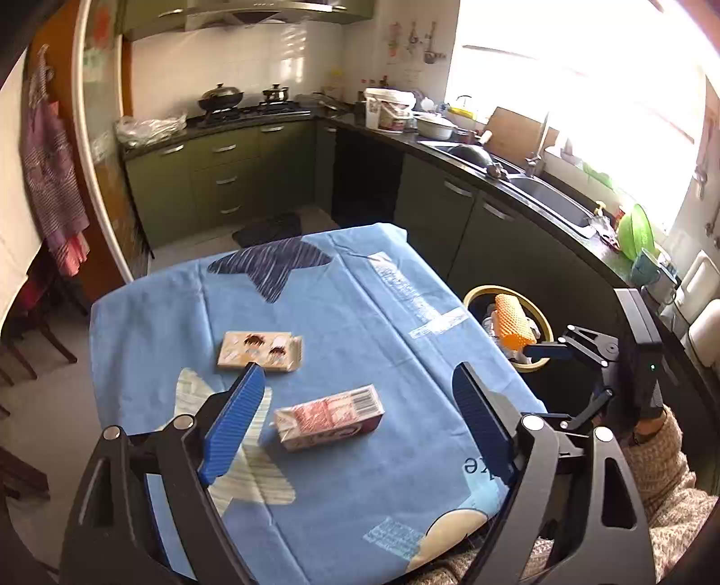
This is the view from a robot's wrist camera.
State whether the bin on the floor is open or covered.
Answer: Open
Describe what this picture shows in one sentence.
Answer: A kitchen with green cabinets is seen past black gripper fingers, with small boxes on a cloth-covered table and another gripper holding something orange over a bin.
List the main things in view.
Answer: There are two small boxes, a table with a cloth, a bin, black grippers, a stove with pots, a sink, cabinets and a window.
Okay, the yellow-rimmed bin at (x=542, y=322) versus the table at (x=351, y=518): which one's closer to the camera?
Answer: table
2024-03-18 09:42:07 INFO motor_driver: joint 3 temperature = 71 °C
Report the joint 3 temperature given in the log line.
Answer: The joint 3 temperature is 71 °C.
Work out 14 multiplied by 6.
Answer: 84
